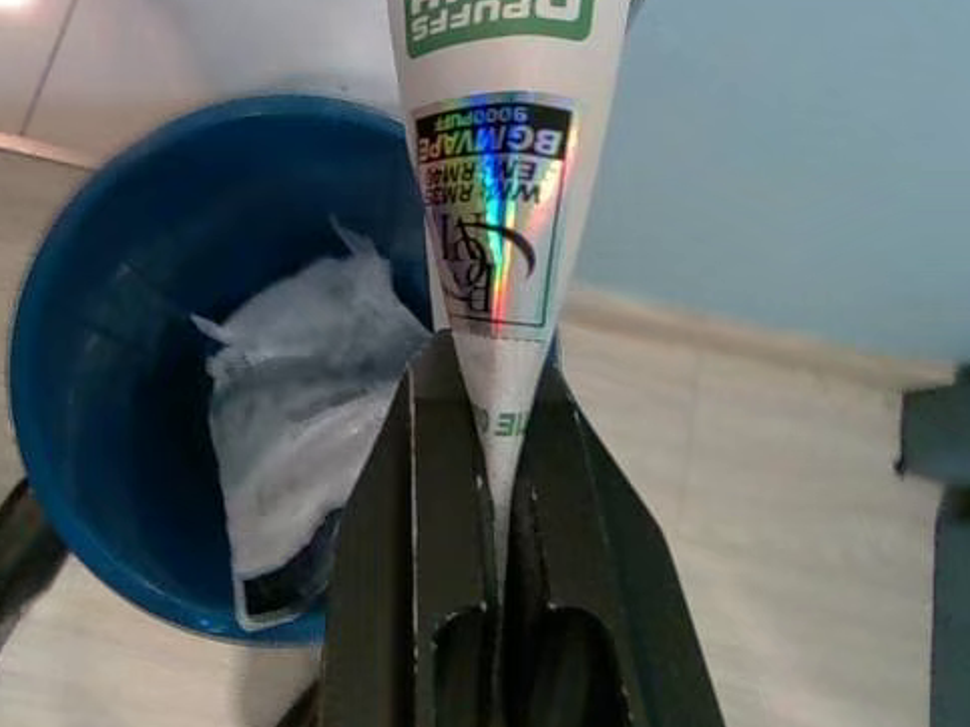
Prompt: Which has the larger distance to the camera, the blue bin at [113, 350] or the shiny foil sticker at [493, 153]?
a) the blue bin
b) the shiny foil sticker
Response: a

